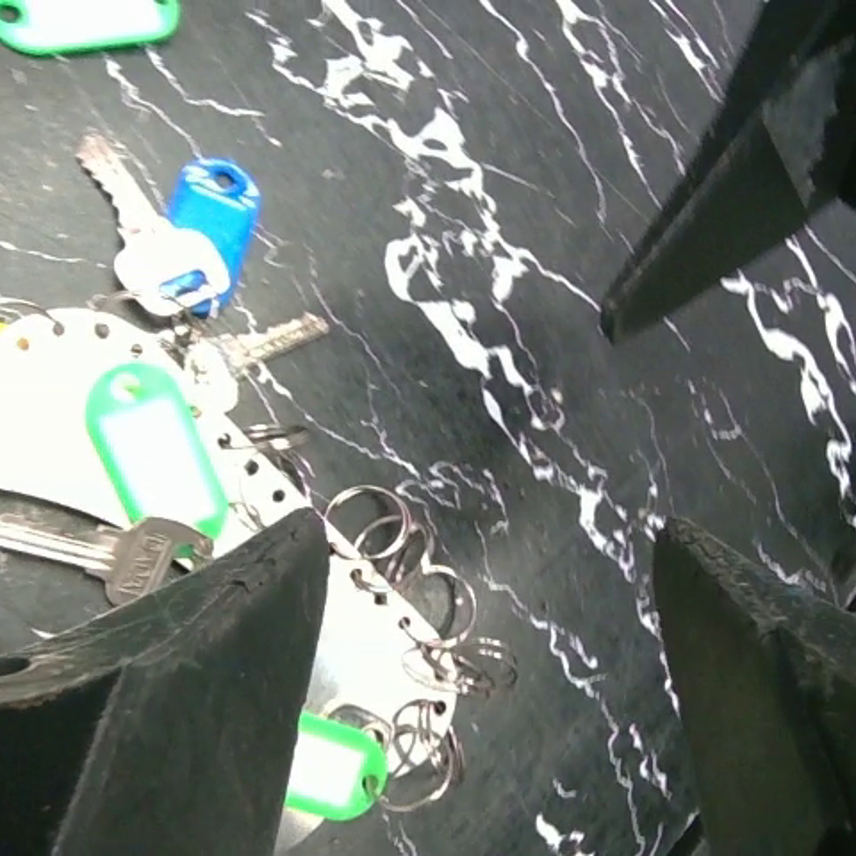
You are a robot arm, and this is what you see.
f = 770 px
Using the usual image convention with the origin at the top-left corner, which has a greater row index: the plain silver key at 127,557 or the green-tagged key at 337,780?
The green-tagged key
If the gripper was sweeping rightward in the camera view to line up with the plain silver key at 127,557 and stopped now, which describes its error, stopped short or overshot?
Overshot
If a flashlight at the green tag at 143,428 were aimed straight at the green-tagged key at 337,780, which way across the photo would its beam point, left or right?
Right
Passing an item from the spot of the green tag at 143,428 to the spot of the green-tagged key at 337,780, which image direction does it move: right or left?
Right
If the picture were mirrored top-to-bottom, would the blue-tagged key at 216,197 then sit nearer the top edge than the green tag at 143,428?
No
